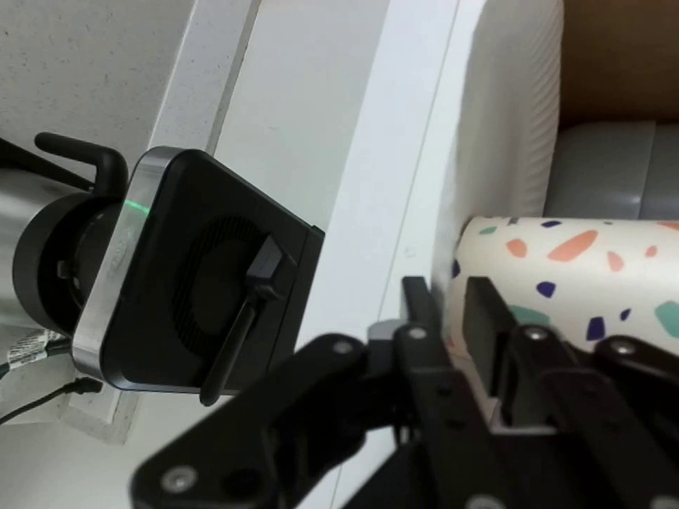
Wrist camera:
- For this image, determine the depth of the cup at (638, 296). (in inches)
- I'd say 6.1in.
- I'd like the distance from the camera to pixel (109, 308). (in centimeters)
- 33.4cm from the camera.
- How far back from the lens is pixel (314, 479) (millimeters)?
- 111mm.
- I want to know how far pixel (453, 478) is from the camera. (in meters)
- Close to 0.073m.
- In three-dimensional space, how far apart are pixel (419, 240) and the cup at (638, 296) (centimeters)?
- approx 7.6cm
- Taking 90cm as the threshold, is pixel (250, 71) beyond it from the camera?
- no
